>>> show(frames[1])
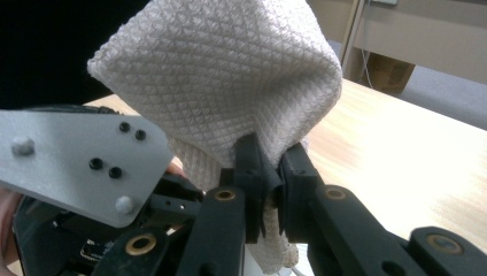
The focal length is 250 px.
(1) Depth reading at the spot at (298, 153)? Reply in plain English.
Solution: I'd estimate 8.8 cm.
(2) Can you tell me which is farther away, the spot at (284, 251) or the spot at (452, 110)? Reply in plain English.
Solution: The spot at (452, 110).
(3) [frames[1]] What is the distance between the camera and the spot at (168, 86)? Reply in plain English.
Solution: The depth is 8.2 cm.
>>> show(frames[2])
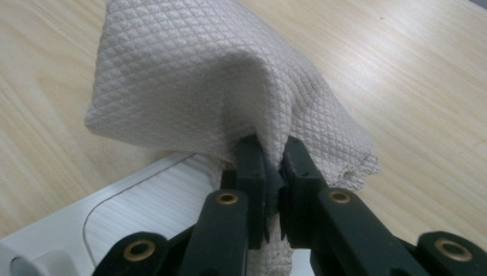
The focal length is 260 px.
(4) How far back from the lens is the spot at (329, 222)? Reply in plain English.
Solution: That's 6.1 cm.
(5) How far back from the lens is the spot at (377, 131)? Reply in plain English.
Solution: Looks like 17.3 cm.
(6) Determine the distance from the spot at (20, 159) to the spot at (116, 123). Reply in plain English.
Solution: My estimate is 8.3 cm.
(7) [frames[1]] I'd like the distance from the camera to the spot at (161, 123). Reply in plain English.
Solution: Maybe 8.9 cm.
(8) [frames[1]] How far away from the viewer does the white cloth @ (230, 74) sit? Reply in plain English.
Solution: The white cloth @ (230, 74) sits about 8.5 cm away.
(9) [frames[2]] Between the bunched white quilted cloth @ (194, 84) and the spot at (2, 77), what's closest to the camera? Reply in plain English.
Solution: Looks like the bunched white quilted cloth @ (194, 84).
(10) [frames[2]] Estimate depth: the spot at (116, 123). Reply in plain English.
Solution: I'd estimate 9.1 cm.
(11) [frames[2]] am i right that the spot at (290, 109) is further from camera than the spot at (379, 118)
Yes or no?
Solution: no
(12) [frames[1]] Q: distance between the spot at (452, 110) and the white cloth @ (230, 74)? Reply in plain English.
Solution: The distance is about 208.1 cm.
